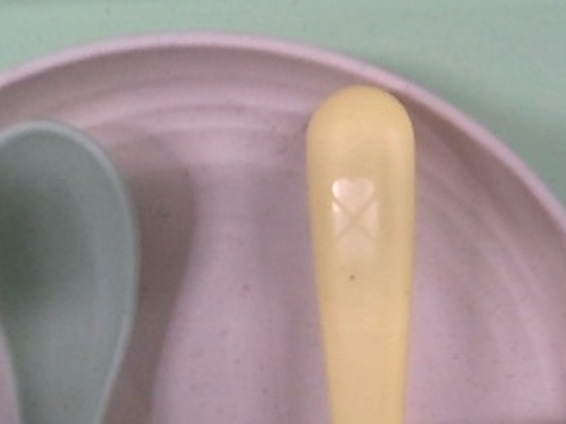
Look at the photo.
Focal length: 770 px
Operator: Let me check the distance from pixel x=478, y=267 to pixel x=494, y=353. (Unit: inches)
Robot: 0.9 in
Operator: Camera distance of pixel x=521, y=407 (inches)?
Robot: 7.2 in
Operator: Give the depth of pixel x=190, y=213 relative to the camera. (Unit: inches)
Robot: 7.6 in
